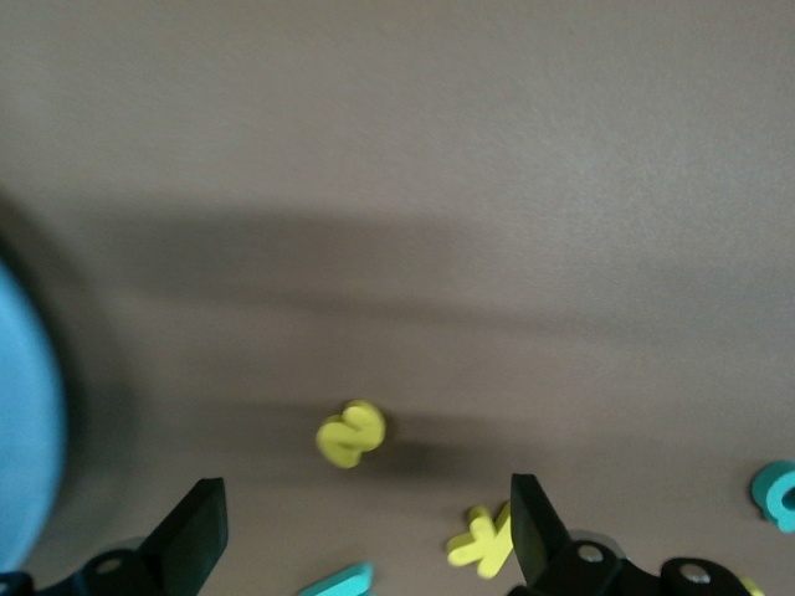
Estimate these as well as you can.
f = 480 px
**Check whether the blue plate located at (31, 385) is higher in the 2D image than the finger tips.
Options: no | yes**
yes

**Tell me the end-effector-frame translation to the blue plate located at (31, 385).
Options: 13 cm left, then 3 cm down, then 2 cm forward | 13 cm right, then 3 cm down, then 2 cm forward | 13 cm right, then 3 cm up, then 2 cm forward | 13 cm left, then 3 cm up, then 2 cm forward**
13 cm left, then 3 cm up, then 2 cm forward

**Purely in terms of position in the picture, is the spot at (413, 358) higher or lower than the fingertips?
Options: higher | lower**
higher

